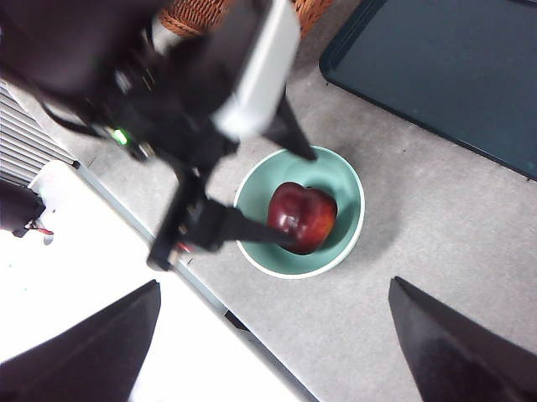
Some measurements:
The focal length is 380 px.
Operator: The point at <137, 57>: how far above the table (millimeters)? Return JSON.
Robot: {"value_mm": 245}
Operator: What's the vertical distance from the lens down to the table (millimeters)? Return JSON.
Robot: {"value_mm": 348}
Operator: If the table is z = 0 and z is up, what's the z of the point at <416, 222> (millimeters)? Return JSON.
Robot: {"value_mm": 0}
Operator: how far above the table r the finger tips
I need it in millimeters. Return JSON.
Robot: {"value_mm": 229}
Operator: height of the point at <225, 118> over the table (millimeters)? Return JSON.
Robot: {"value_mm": 217}
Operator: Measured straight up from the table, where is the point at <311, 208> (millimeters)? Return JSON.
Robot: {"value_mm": 55}
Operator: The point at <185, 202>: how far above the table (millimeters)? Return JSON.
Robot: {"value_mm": 164}
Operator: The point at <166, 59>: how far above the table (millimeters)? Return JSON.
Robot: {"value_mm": 233}
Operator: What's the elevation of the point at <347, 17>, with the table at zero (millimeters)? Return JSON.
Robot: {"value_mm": 0}
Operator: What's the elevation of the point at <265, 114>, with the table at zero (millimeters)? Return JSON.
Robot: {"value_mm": 211}
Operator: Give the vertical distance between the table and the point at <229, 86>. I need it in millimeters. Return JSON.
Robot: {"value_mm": 228}
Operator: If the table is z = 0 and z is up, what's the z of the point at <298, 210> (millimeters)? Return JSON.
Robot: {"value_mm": 59}
